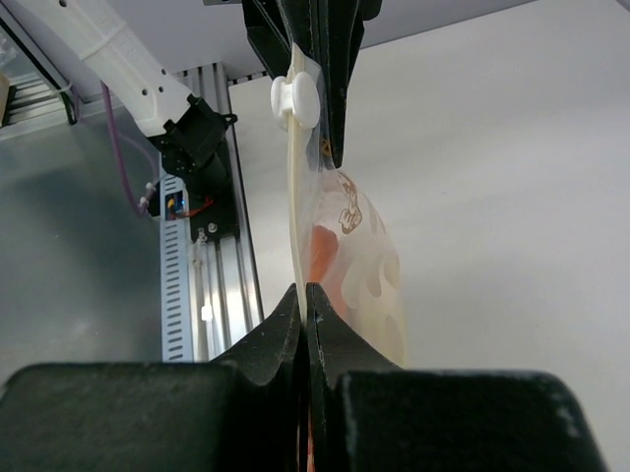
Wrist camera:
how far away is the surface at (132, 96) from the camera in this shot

42.7 centimeters

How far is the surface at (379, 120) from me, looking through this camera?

61.6 centimeters

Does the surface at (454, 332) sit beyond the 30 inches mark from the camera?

no

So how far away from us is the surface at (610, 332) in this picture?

41.2 centimeters

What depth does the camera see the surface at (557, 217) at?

48.7 centimeters

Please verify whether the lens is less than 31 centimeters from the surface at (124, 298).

no

